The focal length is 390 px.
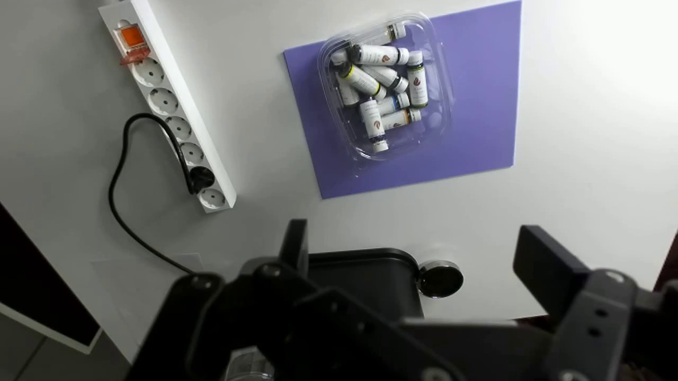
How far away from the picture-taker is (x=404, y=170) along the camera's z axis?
0.65 meters

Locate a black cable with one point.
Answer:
(111,196)

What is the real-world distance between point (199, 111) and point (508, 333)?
22.57 inches

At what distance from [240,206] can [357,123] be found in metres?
0.26

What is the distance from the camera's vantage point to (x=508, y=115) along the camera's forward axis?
0.60 m

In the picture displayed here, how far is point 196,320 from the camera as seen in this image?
0.303ft

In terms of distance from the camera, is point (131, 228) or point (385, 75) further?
point (131, 228)

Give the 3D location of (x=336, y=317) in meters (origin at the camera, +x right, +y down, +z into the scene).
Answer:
(-0.001, 0.029, 0.089)

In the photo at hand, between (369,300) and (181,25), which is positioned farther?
(369,300)

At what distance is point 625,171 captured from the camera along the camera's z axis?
667 mm

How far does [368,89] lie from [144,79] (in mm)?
303

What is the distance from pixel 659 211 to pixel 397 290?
1.672 ft

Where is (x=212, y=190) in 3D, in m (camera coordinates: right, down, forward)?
(-0.209, -0.003, 0.632)

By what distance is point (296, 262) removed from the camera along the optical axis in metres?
0.12

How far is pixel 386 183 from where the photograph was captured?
66.8 cm

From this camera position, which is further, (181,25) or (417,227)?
(417,227)

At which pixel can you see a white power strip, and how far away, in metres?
(174,106), 0.549 metres

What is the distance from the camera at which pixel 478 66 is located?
0.56m

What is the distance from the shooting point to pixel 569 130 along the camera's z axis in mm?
621
